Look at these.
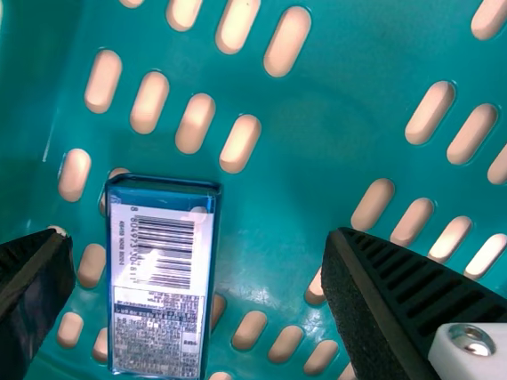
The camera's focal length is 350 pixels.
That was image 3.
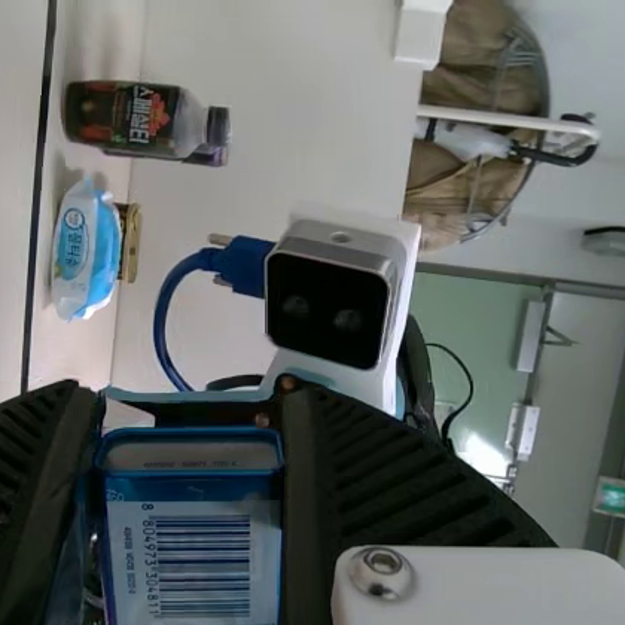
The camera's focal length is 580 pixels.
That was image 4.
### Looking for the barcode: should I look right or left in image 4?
left

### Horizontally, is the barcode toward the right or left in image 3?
left

